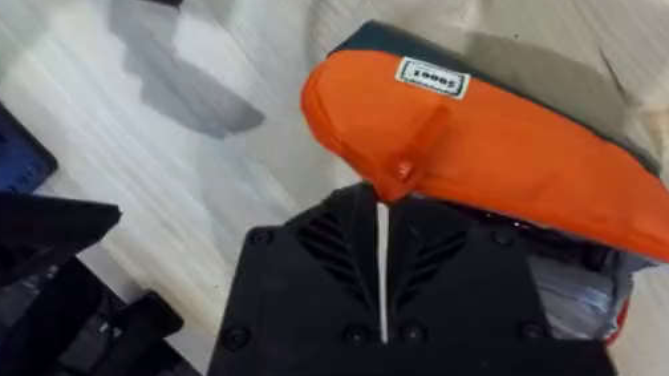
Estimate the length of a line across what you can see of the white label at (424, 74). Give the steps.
Real span: about 3.6 cm
Opposite edges: (400, 67), (466, 88)
Span in the image = sqrt((466 - 400)^2 + (88 - 67)^2) = 69 px
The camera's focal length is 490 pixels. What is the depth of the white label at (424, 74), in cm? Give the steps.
Depth = focal length * real span / span in the image = 490 * 3.6 / 69 = 25.6 cm
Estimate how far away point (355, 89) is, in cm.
24.6
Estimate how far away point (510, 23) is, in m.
0.277
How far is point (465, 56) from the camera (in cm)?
29.0
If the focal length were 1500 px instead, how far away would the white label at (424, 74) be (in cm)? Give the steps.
Depth = focal length * real span / span in the image = 1500 * 3.6 / 69 = 78.3 cm
